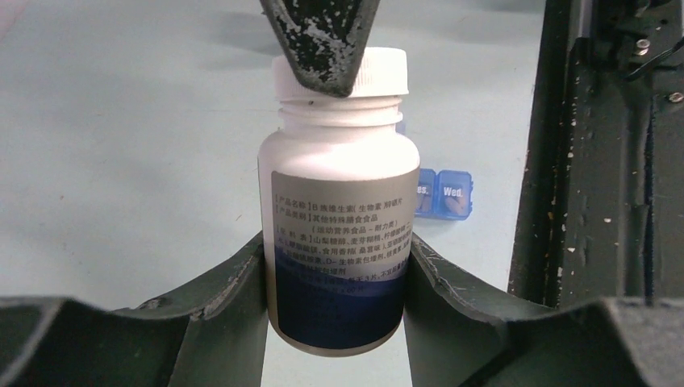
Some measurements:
Query: How far from the camera would you say pixel (580, 184) is?
Result: Roughly 28.7 centimeters.
Query: How far from the camera would you say pixel (569, 141) is?
Result: Roughly 30.2 centimeters.
Query: How far from the camera would you say pixel (57, 316) is?
Result: Roughly 3.8 centimeters.
Query: How far from the camera would you say pixel (192, 92) is?
Result: Roughly 39.7 centimeters.
Query: How far from the camera would you say pixel (399, 314) is?
Result: Roughly 11.7 centimeters.
